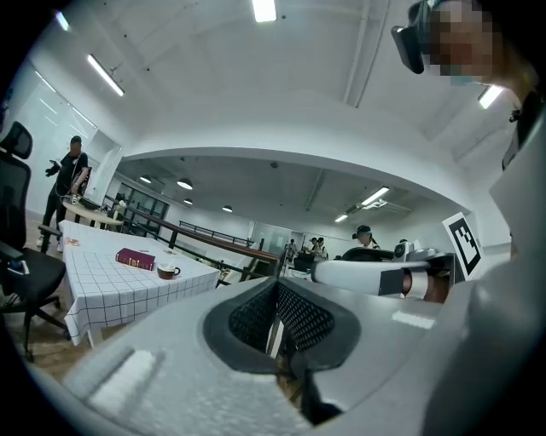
Need depth of the cup near (168, 272) from the camera. I need it in feet. 1.7 feet
Depth of the point at (171, 129) minus depth of the point at (329, 160)? I need it in feet. 1.9 feet
How far away does the point at (170, 152) sit from the point where this was shot? I need it in feet. 5.9 feet
Tell me the distance from the camera to the point at (338, 181). I need it in feet. 12.2 feet
What's the distance between the point at (338, 181) and the cup near (168, 272)? I need it in feet. 14.1 feet
How much distance lies between the point at (171, 129) and the point at (329, 160), point to point? I need it in feet. 9.7 feet
Of the point at (282, 223) and the point at (241, 163), which one is farther from the camera? the point at (282, 223)
Is the point at (359, 197) at less than 9 feet from the camera? True or false? false
